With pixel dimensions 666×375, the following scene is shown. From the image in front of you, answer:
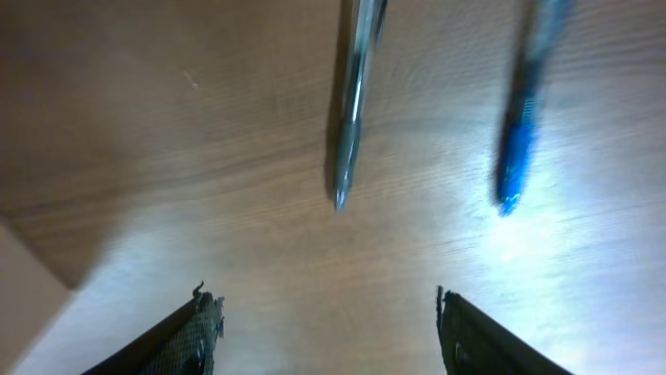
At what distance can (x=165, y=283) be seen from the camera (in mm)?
239

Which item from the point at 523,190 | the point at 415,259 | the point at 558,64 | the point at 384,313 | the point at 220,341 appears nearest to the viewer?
the point at 558,64

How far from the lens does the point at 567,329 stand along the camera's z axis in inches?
10.14

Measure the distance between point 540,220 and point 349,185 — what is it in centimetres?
12.0

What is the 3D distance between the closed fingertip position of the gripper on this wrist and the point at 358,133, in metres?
0.103

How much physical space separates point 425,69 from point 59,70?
177mm

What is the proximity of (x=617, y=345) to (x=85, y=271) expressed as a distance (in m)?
0.407

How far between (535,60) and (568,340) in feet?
0.754

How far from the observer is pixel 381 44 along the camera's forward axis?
155 mm

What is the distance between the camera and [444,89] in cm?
16.5

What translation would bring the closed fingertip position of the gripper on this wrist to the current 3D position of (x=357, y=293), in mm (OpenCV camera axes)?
(20, 41, 145)

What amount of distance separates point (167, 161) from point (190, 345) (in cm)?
13.6

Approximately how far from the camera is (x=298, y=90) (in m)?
0.167

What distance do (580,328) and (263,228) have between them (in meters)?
0.252

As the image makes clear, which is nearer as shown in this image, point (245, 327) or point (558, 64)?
point (558, 64)

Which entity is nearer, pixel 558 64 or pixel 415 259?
pixel 558 64

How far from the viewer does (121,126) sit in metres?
0.178

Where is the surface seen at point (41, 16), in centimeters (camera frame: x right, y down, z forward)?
(-13.0, -7.7, 15.1)

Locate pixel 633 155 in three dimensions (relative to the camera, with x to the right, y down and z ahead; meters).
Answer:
(0.164, -0.017, 0.181)

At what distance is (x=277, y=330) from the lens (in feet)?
0.865

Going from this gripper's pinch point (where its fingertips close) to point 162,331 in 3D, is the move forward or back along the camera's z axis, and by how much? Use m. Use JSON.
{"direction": "back", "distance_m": 0.025}

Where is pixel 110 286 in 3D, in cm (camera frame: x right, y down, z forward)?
(-15.8, 7.2, 24.2)

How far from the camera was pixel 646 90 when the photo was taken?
0.163m

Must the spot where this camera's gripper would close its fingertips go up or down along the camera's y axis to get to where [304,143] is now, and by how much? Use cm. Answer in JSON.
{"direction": "up", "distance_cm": 5.8}

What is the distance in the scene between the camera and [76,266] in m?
0.232

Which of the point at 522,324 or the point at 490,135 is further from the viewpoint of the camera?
the point at 522,324

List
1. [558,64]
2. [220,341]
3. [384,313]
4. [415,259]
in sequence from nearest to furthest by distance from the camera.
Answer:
[558,64]
[415,259]
[384,313]
[220,341]
